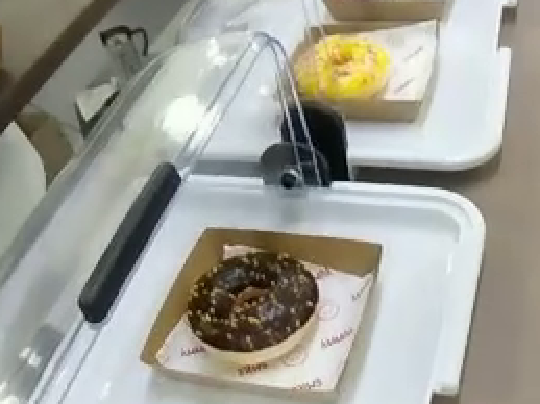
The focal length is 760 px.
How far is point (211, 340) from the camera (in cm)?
50.5
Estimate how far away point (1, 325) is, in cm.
33.1
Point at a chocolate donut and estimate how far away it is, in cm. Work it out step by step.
Pixel: (257, 303)
Endpoints: (188, 308), (315, 308)
Apparent size = 315 - 188 = 127 px
True size ~ 9.0 cm
Distance = focal length * true size / apparent size = 760 * 9.0 / 127 = 53.9 cm
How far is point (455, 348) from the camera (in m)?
0.478
